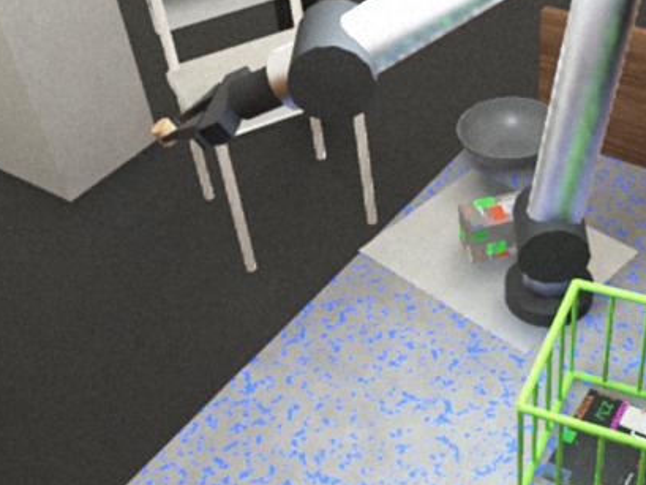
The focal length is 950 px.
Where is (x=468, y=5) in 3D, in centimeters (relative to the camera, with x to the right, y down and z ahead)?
(15.7, -25.6, 101.3)

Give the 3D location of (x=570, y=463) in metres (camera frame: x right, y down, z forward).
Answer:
(0.307, 0.274, 1.157)

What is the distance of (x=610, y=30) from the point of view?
3.446 feet

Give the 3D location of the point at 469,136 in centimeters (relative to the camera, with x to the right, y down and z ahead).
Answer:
(26.2, -18.9, 167.4)

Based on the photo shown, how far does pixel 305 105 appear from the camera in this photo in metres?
1.066

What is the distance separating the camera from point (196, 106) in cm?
122.1

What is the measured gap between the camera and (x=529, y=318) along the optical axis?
4.393 feet

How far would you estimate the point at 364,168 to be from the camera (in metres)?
2.637

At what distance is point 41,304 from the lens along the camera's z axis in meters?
2.704

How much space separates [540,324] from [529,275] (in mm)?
91

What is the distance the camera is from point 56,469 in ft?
7.416

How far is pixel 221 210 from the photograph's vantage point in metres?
2.913

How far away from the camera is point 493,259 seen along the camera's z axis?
1464 mm

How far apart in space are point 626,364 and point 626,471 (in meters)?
0.184
